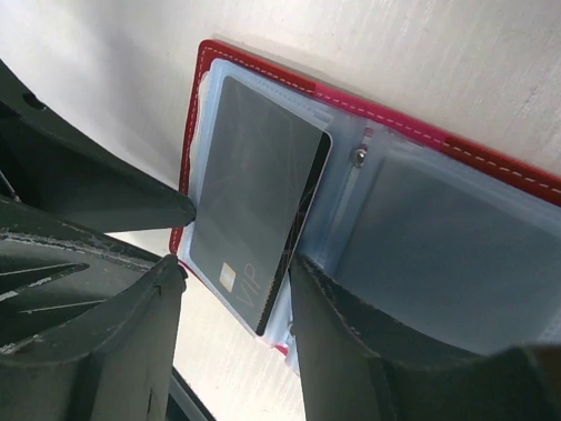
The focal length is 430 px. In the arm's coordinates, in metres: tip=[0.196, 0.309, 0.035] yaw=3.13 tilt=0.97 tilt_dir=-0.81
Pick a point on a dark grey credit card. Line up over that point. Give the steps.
Dark grey credit card: at (267, 159)
Where the gripper would land: (269, 251)
Error right in the picture ~ 0.000 m
Error up in the picture ~ 0.034 m
Picture right, in the arm's axes = (cos(yaw), sin(yaw)) = (cos(3.13), sin(3.13)) = (-1.000, 0.012)
Picture up, in the arm's axes = (-sin(yaw), cos(yaw)) = (-0.012, -1.000)
Move = error right * picture right + error up * picture up = 0.000 * (-1.000, 0.012) + 0.034 * (-0.012, -1.000) = (0.000, -0.034) m
Target = tip + move = (0.196, 0.309) + (0.000, -0.034) = (0.196, 0.275) m
Length of the move = sqrt(0.000**2 + (-0.034)**2) = 0.034 m
Lined up before moving (within 0.02 m)? 0.034 >= 0.02, so no
